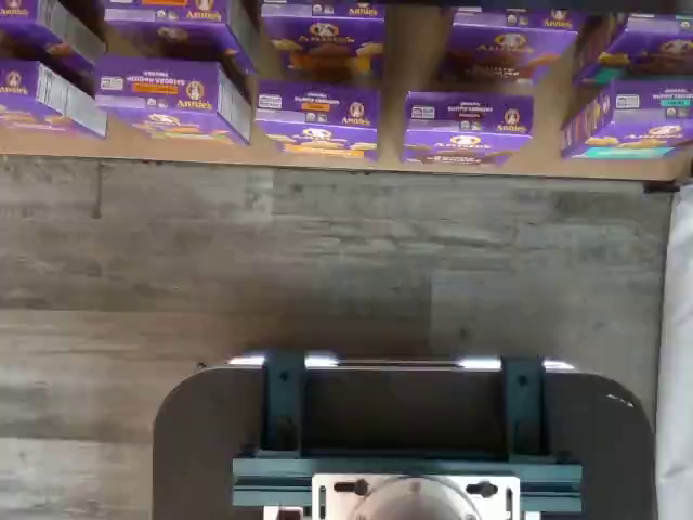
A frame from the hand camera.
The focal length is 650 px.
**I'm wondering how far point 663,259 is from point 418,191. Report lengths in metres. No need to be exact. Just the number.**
0.38

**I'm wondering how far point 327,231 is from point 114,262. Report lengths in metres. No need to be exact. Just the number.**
0.33

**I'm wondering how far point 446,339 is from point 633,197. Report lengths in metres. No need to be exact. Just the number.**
0.35

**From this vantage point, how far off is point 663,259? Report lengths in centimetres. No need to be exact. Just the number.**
98

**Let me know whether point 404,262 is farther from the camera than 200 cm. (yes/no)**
No.

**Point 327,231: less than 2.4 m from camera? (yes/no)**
Yes.

